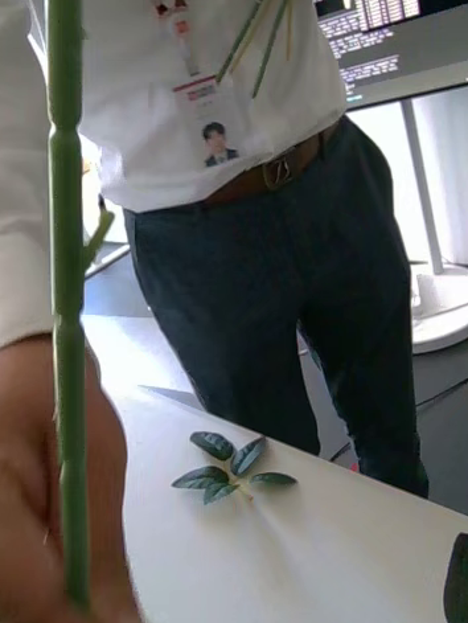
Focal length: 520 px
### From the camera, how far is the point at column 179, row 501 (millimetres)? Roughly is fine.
532

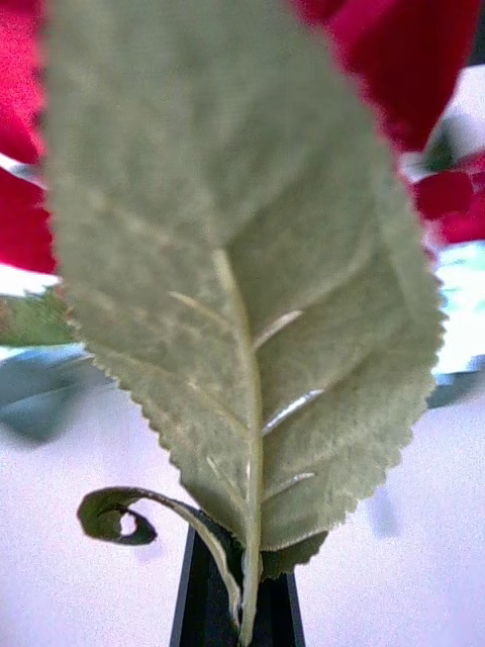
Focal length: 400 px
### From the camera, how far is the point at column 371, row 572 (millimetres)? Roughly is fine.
437

